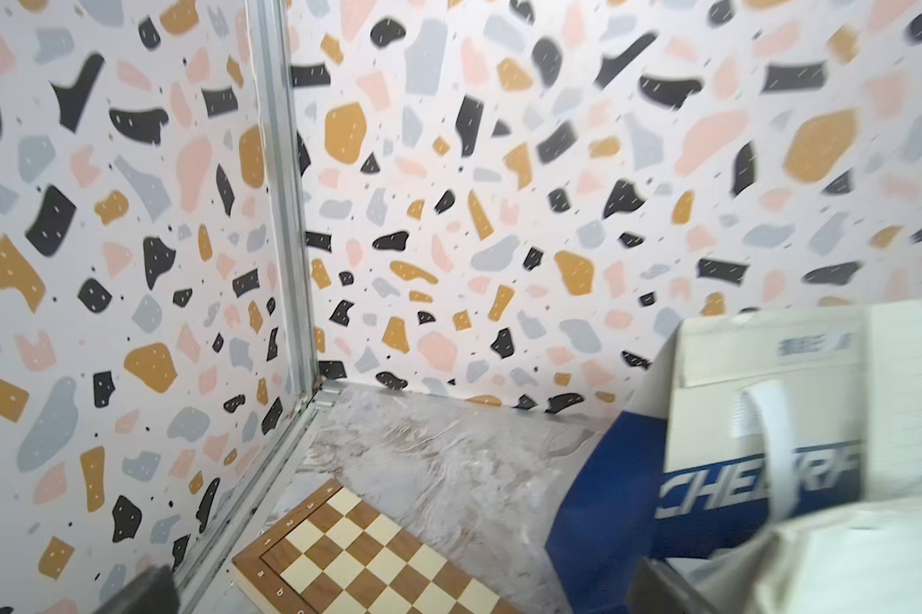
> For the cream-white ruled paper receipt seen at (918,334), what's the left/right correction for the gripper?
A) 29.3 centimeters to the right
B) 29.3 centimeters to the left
A
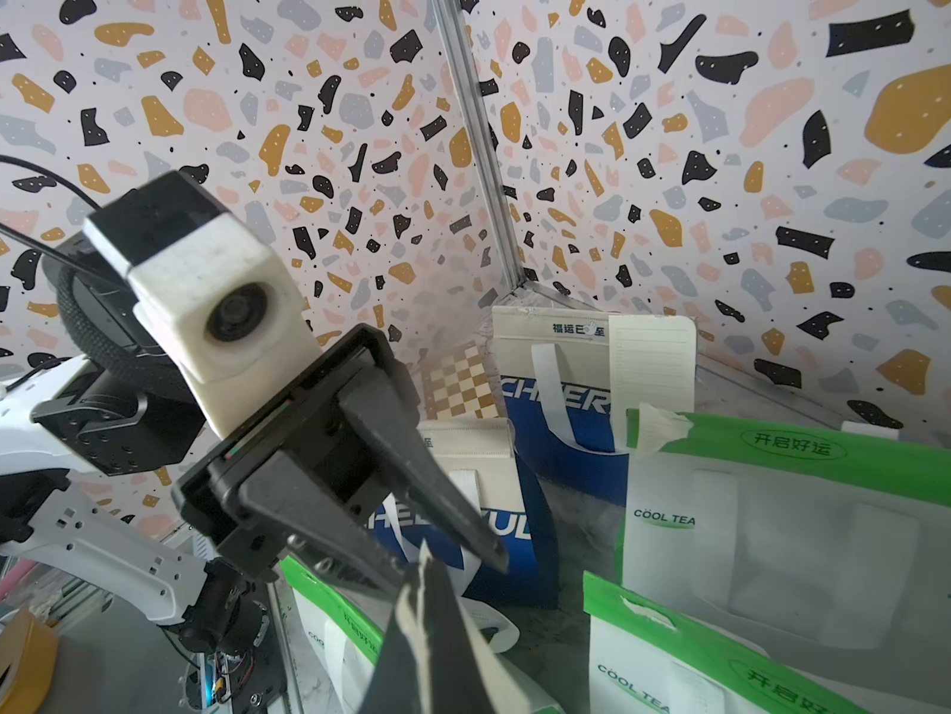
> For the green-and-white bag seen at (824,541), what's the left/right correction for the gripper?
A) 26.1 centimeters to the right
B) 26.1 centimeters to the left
A
